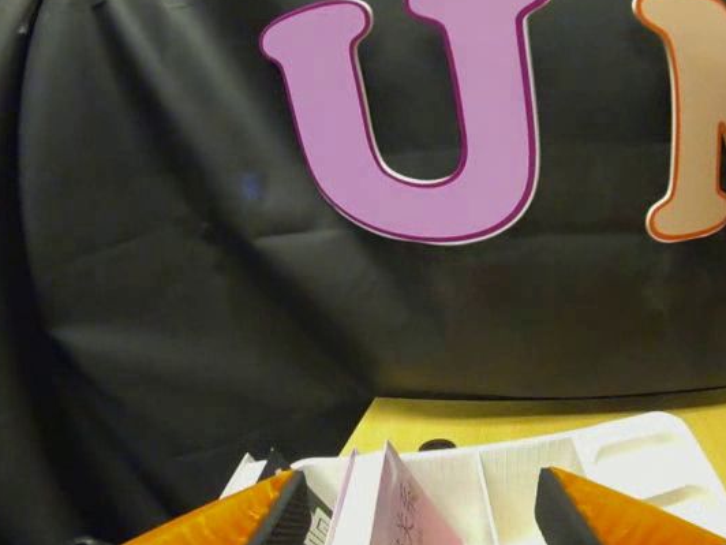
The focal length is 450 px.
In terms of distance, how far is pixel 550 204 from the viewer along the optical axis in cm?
42.6

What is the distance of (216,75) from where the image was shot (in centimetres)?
49.3

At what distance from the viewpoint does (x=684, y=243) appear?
389 mm

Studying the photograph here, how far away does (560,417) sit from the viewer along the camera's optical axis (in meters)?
0.603

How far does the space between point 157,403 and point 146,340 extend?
11.4 centimetres

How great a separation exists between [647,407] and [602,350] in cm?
16.9

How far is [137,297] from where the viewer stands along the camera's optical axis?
0.590 meters

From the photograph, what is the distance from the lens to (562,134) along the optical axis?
0.389m

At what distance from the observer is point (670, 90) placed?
321mm

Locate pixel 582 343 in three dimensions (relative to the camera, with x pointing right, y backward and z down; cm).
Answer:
(28.3, -50.9, 10.5)

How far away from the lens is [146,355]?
23.68 inches

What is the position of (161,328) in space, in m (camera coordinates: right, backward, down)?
(-0.309, -0.612, 0.093)

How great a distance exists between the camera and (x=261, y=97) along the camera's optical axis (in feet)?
1.612

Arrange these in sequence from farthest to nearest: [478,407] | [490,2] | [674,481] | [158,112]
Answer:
[478,407] > [158,112] > [490,2] > [674,481]

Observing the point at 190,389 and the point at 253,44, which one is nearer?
the point at 253,44

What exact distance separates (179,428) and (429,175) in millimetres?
572

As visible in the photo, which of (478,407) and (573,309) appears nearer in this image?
(573,309)

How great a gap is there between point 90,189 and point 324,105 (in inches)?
14.42

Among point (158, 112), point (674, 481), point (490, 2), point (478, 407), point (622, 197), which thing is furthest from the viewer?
point (478, 407)

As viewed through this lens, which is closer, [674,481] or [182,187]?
[674,481]

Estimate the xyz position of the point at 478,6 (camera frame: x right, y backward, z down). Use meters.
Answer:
(0.089, -0.301, -0.262)

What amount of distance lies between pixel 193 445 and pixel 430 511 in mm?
471

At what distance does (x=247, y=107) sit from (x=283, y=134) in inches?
2.57
